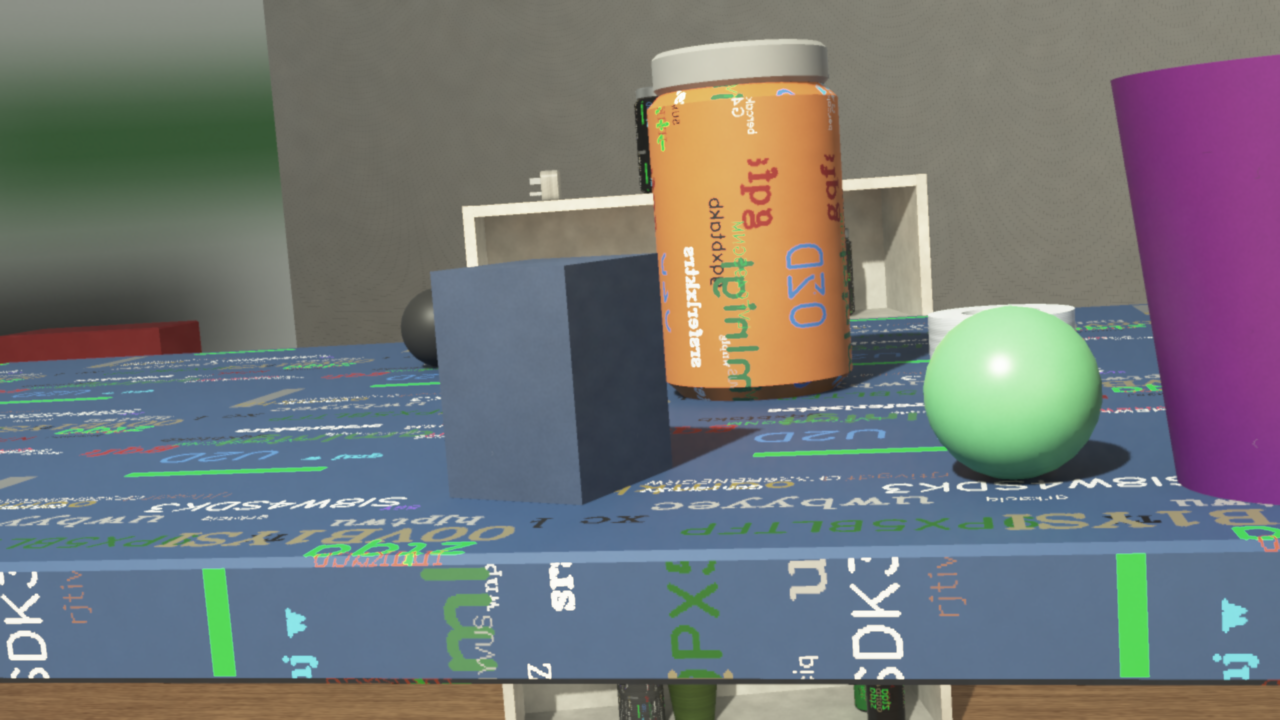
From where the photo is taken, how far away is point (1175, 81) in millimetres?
298

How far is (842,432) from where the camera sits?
0.434 metres

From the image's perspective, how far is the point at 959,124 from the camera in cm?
348.7

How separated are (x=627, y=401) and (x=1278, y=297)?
16.0 cm

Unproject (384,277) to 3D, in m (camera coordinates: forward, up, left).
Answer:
(5.107, 0.299, 0.926)

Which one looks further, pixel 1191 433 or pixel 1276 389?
pixel 1191 433

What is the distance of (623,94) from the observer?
421.7 cm

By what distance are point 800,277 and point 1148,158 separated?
203 millimetres

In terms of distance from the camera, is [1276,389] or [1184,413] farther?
[1184,413]

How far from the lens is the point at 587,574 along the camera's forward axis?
12.05 inches

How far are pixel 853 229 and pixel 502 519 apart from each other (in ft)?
5.877

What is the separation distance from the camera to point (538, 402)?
1.175 feet

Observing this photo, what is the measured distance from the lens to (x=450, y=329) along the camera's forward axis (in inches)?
14.54

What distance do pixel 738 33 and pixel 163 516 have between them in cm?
367.1

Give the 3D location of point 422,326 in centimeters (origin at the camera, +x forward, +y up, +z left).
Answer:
(68.5, 1.6, 10.6)

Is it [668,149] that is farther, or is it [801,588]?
[668,149]

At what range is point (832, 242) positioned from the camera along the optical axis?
51.6 centimetres
